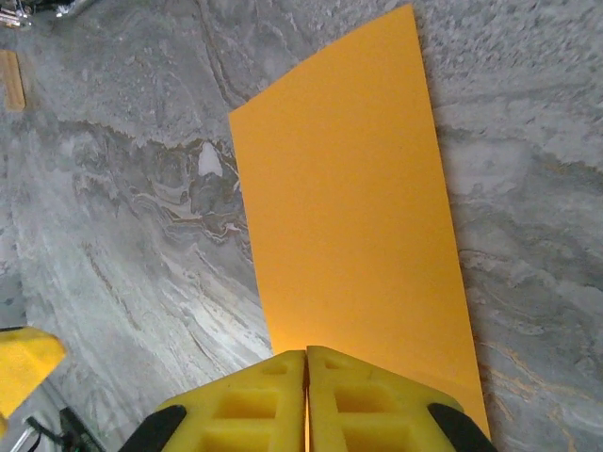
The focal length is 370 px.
What's the depth to the spot at (524, 339)? I need it in centimetres. Just the number. 10.3
how about the spot at (62, 31), is it farther than 50cm from the camera nope
depth of the spot at (572, 151)
I need it in centimetres. Just the number. 9.0
Please determine how far apart the spot at (50, 240) and the spot at (62, 31) are. I need it in centimetres. Just the number. 23.4
I need to know if the spot at (297, 161) is closer than 30cm to the camera. yep
Estimate depth: the spot at (565, 361). I need it in centimetres. Just the number. 9.7
How distant is the spot at (565, 361) from the spot at (377, 17)? I need it in centimetres. Just the number. 11.6
Is the spot at (50, 240) less than 20cm from the camera? nope
